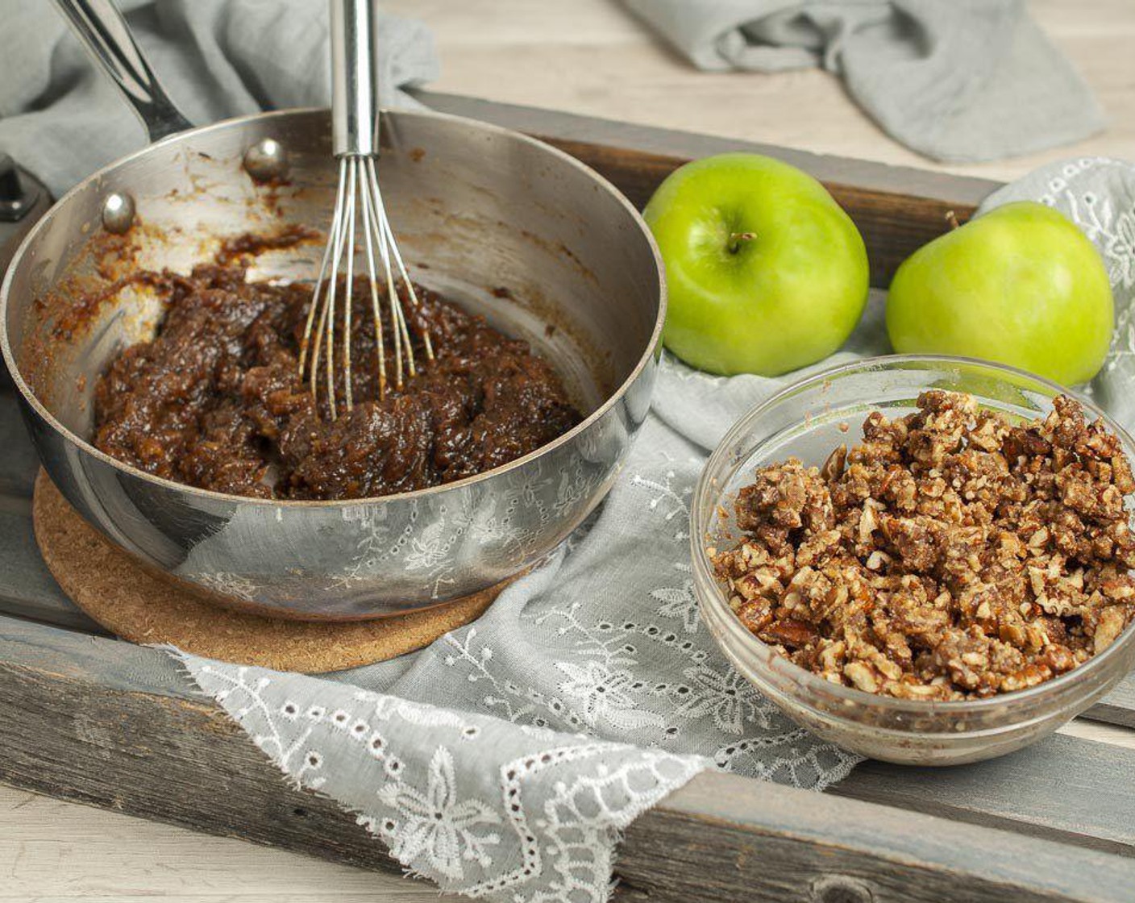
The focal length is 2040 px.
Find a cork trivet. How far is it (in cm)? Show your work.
Pixel: (209, 620)
Edges: (49, 566), (471, 620)
Apparent size = sqrt((471 - 49)**2 + (620 - 566)**2) = 425 px
Actual size ~ 14.0 cm
Distance from the camera = focal length * actual size / apparent size = 2040 * 14.0 / 425 = 67.2 cm
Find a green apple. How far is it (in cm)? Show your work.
Pixel: (1007, 294)
Edges: (891, 288), (1112, 301)
Apparent size = sqrt((1112 - 891)**2 + (301 - 288)**2) = 221 px
Actual size ~ 7.9 cm
Distance from the camera = focal length * actual size / apparent size = 2040 * 7.9 / 221 = 72.9 cm
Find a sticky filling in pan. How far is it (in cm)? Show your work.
Pixel: (275, 414)
Edges: (97, 384), (578, 411)
Apparent size = sqrt((578 - 97)**2 + (411 - 384)**2) = 482 px
Actual size ~ 16.7 cm
Distance from the camera = focal length * actual size / apparent size = 2040 * 16.7 / 482 = 70.7 cm
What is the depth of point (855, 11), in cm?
93.7
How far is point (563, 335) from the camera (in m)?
0.78
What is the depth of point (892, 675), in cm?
60.5
